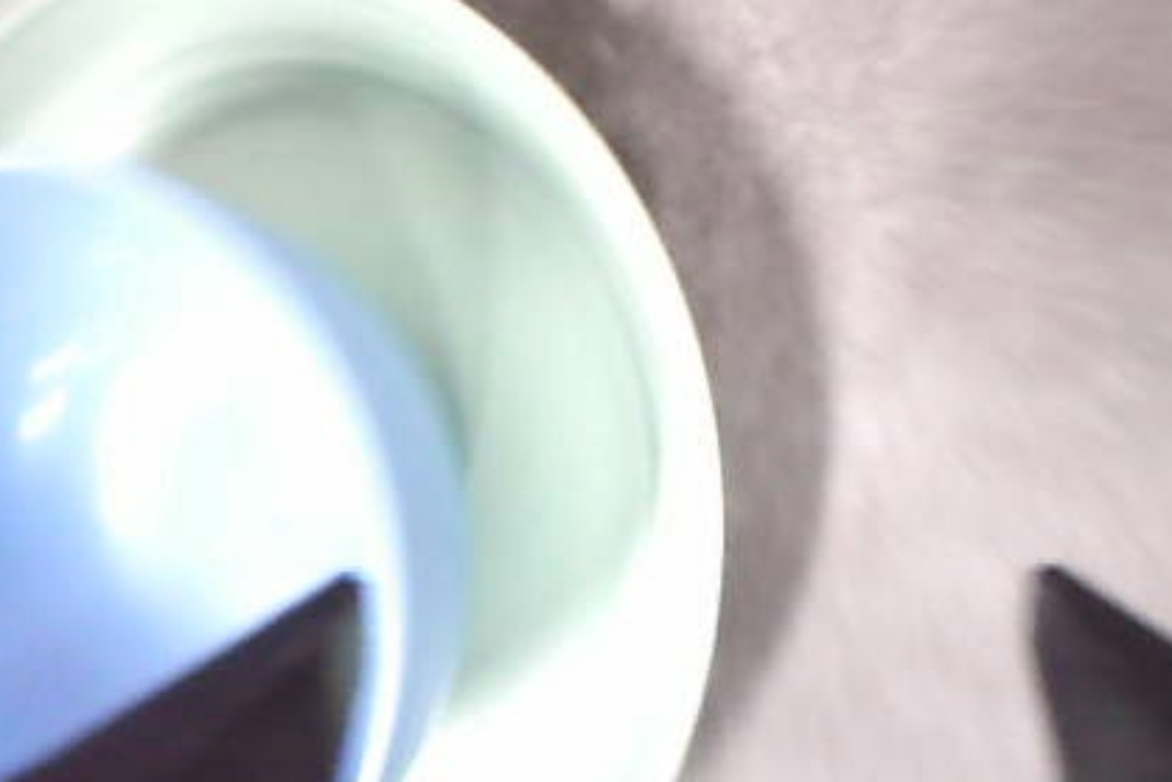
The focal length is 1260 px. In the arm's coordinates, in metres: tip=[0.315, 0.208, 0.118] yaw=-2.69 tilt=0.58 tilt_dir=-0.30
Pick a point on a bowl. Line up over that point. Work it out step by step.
Bowl: at (32, 477)
Spot straight below the gripper: (937, 501)
Offset right in the picture: about -0.169 m
Offset up in the picture: about -0.003 m
Picture right, in the arm's axes = (cos(yaw), sin(yaw)) = (cos(-2.69), sin(-2.69)) = (-0.900, -0.436)
Picture up, in the arm's axes = (-sin(yaw), cos(yaw)) = (0.436, -0.900)
Move = offset right * picture right + offset up * picture up = -0.169 * (-0.900, -0.436) + (-0.003) * (0.436, -0.900) = (0.151, 0.076) m
New position = tip + move = (0.315, 0.208) + (0.151, 0.076) = (0.466, 0.284) m
Distance to move = sqrt(0.151^2 + 0.076^2) = 0.169 m
Lined up before the move (within 0.02 m)? 0.169 >= 0.02, so no
